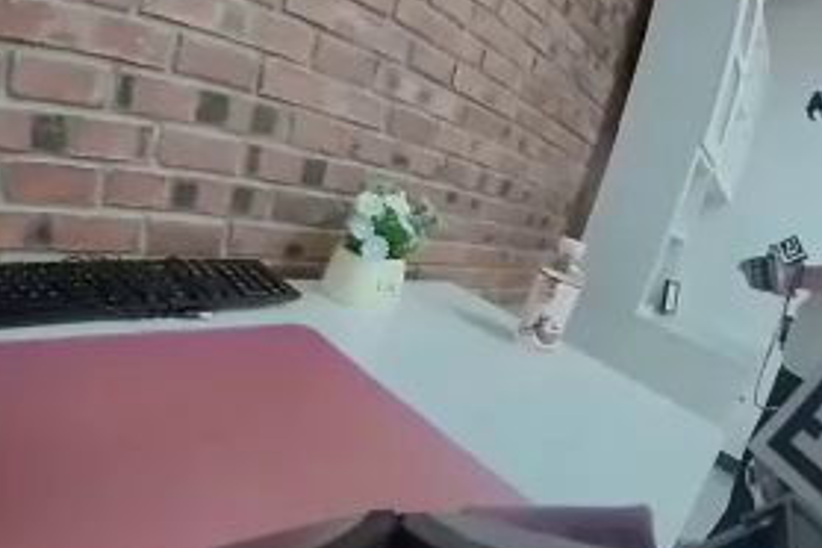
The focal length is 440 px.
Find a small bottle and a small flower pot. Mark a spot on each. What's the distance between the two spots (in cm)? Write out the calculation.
Small bottle: pixel (561, 281), depth ≈ 64.9 cm
Small flower pot: pixel (352, 281), depth ≈ 64.7 cm
Difference across the image ≈ 31.5 cm
Depth difference = 64.9 - 64.7 = 0.2 cm
Straight-line distance = sqrt(difference across the image^2 + depth difference^2) = sqrt(31.5^2 + 0.2^2) = 31.5 cm
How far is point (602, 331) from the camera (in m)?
1.29
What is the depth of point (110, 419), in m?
0.29
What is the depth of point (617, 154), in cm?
123.7
